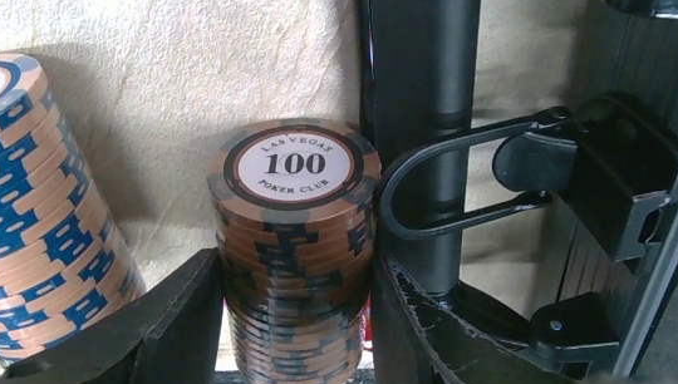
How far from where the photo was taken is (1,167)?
0.097 meters

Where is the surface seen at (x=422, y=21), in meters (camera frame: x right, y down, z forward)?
(0.017, -0.034, 0.107)

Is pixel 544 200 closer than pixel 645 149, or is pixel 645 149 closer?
pixel 645 149

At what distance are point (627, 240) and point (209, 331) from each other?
9.1cm

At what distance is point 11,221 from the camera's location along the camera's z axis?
0.103 m

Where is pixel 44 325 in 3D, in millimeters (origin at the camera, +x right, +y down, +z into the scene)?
(-65, 30, 119)

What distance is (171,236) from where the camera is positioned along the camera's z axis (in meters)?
0.159

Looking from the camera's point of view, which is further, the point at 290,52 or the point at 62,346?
the point at 290,52

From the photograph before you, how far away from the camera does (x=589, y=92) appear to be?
0.433 feet

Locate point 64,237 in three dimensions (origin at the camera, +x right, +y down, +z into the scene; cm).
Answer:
(-5.8, 1.0, 11.3)

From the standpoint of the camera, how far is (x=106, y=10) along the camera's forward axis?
0.116 m

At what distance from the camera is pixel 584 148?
11.9 centimetres

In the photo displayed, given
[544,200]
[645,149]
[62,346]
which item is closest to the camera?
[62,346]

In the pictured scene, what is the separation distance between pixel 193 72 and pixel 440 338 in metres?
0.084

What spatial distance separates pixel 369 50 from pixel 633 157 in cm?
5.9

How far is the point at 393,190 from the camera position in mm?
124

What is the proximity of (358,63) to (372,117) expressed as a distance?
0.013 metres

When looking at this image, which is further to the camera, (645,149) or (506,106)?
(506,106)

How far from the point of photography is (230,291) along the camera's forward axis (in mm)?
132

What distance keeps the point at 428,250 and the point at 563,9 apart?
70 mm

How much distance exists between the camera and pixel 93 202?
12.1cm

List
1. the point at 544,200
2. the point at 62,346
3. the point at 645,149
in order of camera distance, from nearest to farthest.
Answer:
1. the point at 62,346
2. the point at 645,149
3. the point at 544,200

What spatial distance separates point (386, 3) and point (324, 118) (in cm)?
4.1
